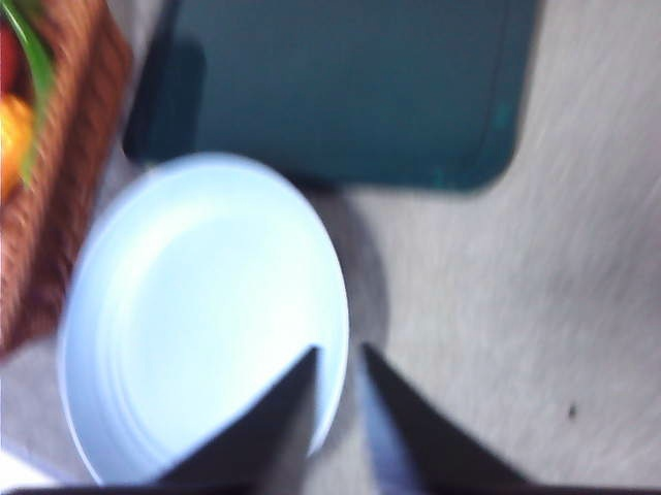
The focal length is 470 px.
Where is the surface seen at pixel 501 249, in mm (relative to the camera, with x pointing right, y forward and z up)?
(73, 212, -1)

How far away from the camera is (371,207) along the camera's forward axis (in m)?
0.244

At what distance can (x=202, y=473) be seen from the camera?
0.067 metres

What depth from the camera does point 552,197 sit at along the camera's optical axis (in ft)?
0.677

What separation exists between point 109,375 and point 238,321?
92 millimetres

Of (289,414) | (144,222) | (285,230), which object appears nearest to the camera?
(289,414)

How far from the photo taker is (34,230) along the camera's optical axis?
289mm

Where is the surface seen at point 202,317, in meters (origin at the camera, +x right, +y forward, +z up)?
(-0.082, 0.279, -0.042)

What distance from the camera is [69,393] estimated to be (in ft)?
0.896

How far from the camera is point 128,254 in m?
0.295

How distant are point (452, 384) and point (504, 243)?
0.067m

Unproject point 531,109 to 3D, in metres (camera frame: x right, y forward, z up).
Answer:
(0.089, 0.217, 0.063)

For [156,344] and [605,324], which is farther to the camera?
[156,344]

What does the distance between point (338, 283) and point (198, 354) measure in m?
0.112

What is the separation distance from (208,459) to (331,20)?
0.857 feet

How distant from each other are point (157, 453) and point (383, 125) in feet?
0.730

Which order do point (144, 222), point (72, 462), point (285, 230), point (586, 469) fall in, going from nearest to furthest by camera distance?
1. point (586, 469)
2. point (285, 230)
3. point (144, 222)
4. point (72, 462)

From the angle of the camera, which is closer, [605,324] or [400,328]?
[605,324]

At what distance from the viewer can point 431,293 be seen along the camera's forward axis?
0.222 metres

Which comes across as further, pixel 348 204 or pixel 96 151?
pixel 96 151

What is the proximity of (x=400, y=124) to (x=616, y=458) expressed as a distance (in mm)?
174

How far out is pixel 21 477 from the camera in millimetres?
331

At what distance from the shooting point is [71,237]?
32.4 centimetres
